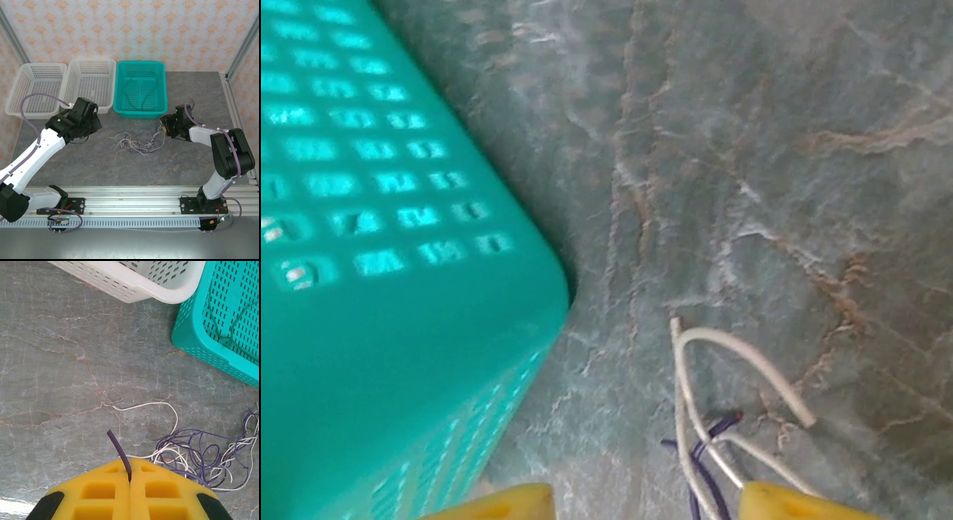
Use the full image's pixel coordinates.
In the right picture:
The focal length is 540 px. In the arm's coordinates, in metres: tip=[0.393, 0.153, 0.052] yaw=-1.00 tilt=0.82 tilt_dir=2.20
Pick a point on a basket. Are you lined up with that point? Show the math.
Basket: pixel (338, 254)
Going straight down, the gripper lands at: (760, 420)
Offset right in the picture ≈ -0.059 m
Offset up in the picture ≈ 0.036 m
Picture right, in the arm's axes = (cos(yaw), sin(yaw)) = (cos(-1.00), sin(-1.00)) = (0.540, -0.841)
Picture up, in the arm's axes = (-sin(yaw), cos(yaw)) = (0.841, 0.540)
Move = offset right · picture right + offset up · picture up = -0.059 · (0.540, -0.841) + 0.036 · (0.841, 0.540) = (-0.002, 0.069) m
Target = tip + move = (0.393, 0.153) + (-0.002, 0.069) = (0.391, 0.222) m
Distance to move = √((-0.002)² + 0.069²) = 0.069 m
Lined up (within 0.02 m)? 0.069 ≥ 0.02, so no
